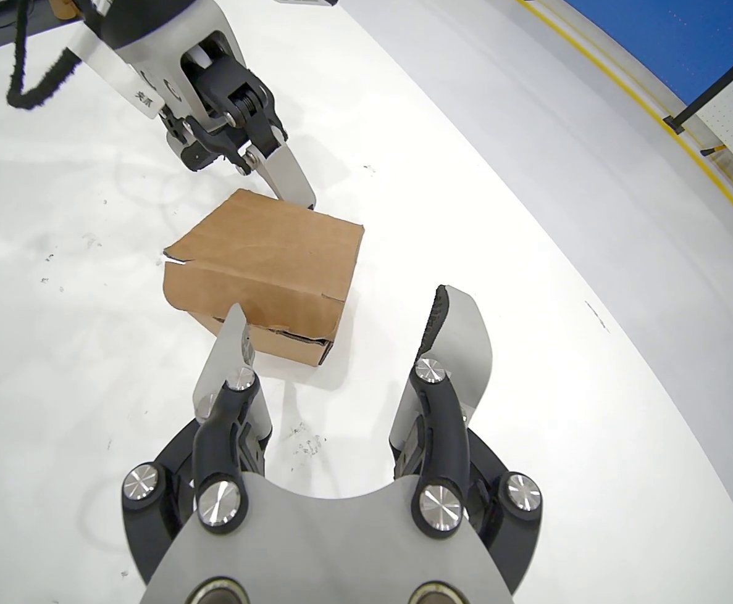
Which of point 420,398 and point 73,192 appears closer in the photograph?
point 420,398

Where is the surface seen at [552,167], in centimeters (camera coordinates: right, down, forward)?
(85.7, -62.2, 141.1)

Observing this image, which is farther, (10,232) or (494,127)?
(494,127)

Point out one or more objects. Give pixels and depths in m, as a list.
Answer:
- carton [267,263]: 0.120 m

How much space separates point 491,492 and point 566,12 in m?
3.204

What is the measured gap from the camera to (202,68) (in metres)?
0.135

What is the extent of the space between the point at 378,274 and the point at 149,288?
189 mm

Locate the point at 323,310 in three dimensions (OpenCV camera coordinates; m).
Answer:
(-0.020, 0.004, 0.118)

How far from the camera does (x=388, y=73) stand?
377 mm

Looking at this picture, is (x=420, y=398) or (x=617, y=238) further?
(x=617, y=238)

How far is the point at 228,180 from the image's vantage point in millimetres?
274

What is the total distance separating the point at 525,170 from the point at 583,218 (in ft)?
1.087

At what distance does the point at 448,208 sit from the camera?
31.4 cm

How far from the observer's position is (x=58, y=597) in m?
0.143

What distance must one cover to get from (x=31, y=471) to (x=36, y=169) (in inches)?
10.47

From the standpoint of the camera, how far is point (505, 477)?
7.3cm

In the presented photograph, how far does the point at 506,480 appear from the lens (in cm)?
7.2

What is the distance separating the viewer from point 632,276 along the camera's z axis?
50.32 inches
